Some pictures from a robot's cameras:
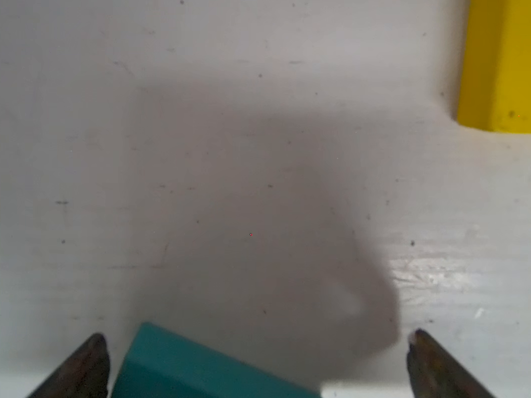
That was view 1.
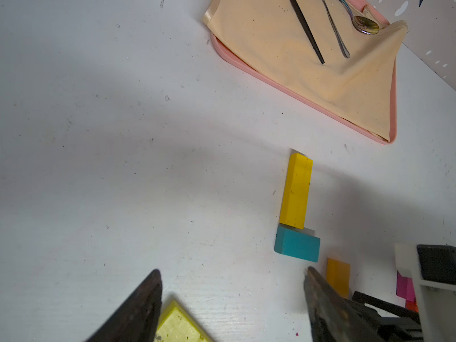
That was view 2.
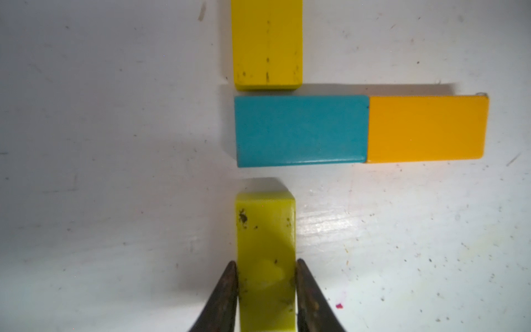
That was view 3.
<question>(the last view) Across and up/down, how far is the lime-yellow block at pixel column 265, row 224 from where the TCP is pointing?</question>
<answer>Right: 0.1 cm, up: 2.8 cm.</answer>
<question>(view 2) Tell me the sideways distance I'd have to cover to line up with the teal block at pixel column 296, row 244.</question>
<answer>Right: 8.0 cm.</answer>
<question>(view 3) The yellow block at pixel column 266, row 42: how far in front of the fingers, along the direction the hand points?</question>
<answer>Around 2.7 cm.</answer>
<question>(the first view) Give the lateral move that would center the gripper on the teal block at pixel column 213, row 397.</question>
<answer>Left: 1.1 cm.</answer>
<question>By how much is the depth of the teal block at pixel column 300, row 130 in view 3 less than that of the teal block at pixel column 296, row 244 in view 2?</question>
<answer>15.4 cm.</answer>
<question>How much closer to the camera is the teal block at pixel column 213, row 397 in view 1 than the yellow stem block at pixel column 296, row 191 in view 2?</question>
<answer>15.9 cm.</answer>
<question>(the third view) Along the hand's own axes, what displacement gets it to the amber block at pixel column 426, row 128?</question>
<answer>Right: 7.5 cm, up: 6.2 cm, forward: 2.1 cm.</answer>
